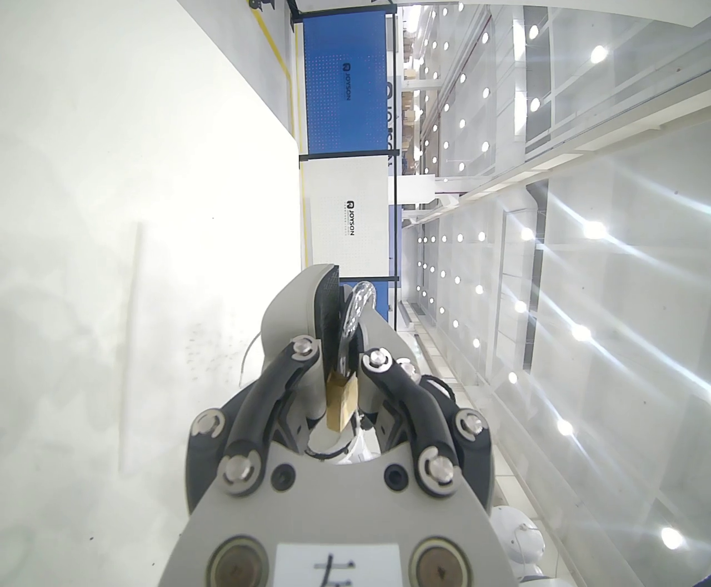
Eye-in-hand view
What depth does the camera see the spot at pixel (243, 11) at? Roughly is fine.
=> 1.6 meters
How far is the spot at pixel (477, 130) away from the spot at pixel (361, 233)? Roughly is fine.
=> 3.8 meters
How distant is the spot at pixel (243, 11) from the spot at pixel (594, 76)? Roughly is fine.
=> 3.6 meters
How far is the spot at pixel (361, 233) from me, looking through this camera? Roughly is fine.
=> 3.0 meters
